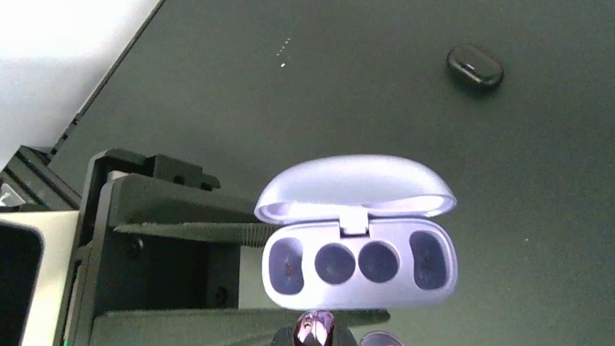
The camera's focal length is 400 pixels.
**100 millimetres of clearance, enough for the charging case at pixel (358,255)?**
yes

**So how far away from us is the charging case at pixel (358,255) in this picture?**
~12.9 centimetres

